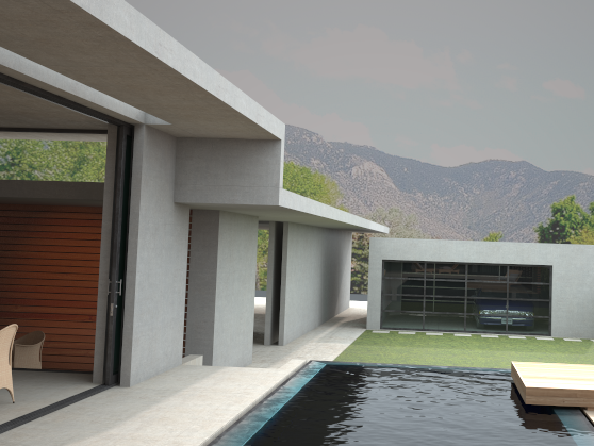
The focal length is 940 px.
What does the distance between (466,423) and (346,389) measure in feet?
8.13

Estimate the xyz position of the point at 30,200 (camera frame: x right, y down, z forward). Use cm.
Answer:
(-410, -36, 1493)

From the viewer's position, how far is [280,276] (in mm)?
24225

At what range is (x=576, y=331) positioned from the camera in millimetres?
27661

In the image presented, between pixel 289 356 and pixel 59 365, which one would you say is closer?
pixel 59 365

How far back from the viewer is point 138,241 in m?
12.0

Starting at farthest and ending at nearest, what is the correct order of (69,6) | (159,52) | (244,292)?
1. (244,292)
2. (159,52)
3. (69,6)

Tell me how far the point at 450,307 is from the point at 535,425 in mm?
18534

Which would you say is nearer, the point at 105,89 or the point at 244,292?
the point at 105,89

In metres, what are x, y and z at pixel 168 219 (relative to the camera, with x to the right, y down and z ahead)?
(-1.76, -0.05, 13.23)

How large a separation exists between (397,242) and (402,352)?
6.78 m

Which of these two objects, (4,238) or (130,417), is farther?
(4,238)

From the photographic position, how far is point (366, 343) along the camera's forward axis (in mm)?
24395

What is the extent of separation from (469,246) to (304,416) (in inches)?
738

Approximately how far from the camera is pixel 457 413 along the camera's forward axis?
34.8 feet

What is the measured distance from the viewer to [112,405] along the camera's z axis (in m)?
10.7

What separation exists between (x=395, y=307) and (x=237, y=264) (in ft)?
39.0

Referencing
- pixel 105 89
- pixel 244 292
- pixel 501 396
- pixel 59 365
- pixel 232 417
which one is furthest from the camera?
pixel 244 292

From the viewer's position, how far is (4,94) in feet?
32.7

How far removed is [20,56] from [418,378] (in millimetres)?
7363

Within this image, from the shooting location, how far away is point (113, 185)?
12047 mm

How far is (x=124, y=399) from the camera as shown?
11.0 m

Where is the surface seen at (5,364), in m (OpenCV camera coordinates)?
(-3.06, 1.48, 10.33)
